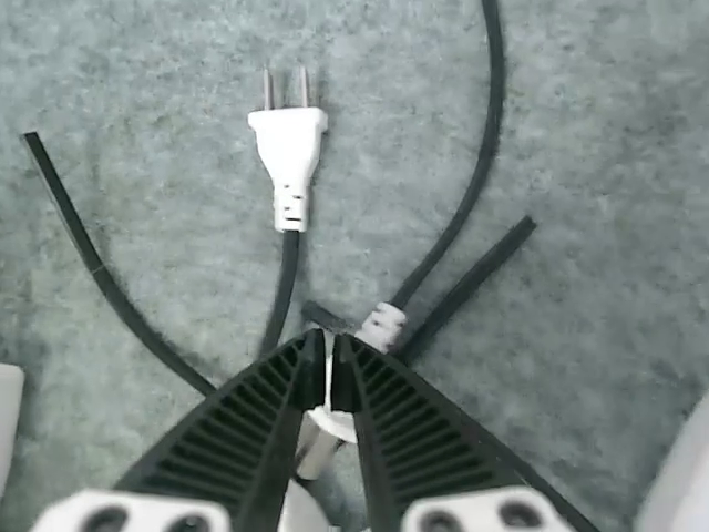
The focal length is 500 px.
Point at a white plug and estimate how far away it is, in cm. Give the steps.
Location: (289, 133)
Edges: (257, 149), (319, 149)
Apparent size = 319 - 257 = 62 px
Actual size ≈ 2.0 cm
Distance from the camera = focal length × actual size / apparent size = 500 × 2.0 / 62 = 16.1 cm
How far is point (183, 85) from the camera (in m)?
0.181
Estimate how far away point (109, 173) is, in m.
0.180
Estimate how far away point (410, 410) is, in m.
0.101
